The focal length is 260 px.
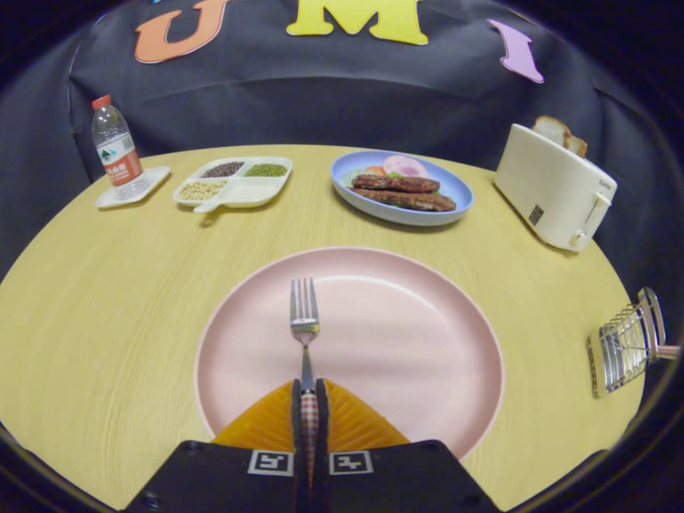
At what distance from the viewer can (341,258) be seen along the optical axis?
0.710 ft

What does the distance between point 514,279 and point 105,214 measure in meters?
0.605

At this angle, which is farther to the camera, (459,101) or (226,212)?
(459,101)

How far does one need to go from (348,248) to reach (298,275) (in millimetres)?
49

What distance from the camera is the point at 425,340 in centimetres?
17.4

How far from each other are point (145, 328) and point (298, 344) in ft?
0.427

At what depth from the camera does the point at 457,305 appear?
0.613 feet

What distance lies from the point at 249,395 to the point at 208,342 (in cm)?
4.6

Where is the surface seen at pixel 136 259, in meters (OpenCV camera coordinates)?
(-0.225, -0.001, 0.217)

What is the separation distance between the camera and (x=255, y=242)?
0.253 metres

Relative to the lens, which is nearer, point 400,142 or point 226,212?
point 226,212

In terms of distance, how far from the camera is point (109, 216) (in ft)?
0.925

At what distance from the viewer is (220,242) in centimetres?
24.9

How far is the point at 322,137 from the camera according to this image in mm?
603

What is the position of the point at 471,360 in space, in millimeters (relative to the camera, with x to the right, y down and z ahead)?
(97, 84, 156)

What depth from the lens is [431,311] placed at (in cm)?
19.5

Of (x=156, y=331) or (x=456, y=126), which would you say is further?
(x=456, y=126)

